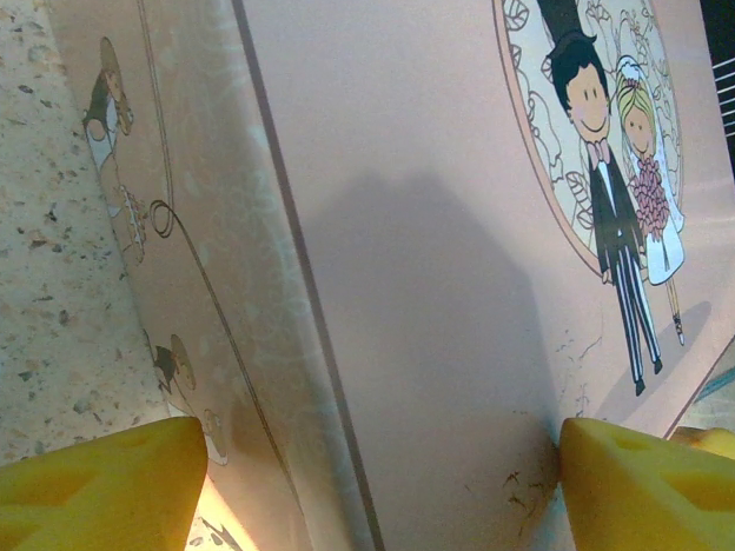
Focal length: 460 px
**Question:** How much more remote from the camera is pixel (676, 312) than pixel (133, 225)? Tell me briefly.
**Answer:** Looks like 1.6 inches.

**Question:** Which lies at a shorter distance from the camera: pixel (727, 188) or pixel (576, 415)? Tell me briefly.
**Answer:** Pixel (576, 415) is closer to the camera.

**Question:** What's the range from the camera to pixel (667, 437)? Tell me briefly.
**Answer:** Estimated at 5.1 inches.

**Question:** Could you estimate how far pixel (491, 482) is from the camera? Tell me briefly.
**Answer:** Roughly 3.1 inches from the viewpoint.

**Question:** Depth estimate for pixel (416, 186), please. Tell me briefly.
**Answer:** Maybe 2.9 inches.

